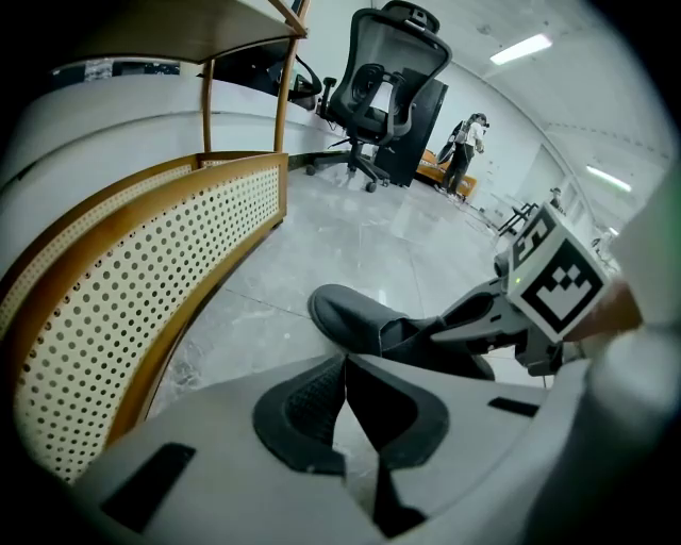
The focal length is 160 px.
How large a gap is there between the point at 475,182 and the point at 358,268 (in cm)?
378.9

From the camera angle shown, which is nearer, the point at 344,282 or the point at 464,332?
the point at 464,332

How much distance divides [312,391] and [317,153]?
1.560 m

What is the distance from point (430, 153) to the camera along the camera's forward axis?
268.3 cm

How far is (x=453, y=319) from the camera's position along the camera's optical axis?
0.606ft

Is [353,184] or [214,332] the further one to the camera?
[353,184]

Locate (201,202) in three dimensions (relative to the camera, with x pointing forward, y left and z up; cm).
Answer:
(14.5, 17.0, 8.5)

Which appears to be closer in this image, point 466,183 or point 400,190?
point 400,190

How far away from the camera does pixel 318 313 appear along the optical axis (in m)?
0.260

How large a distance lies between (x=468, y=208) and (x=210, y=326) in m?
3.551

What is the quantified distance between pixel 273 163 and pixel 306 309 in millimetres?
289

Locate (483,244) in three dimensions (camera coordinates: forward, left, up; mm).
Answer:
(940, -1025, 214)

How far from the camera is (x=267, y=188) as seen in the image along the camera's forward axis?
0.278 m

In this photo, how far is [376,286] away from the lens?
0.356 metres

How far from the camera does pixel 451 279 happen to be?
467 mm

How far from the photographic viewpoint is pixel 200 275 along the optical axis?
0.173m

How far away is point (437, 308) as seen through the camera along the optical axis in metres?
0.356
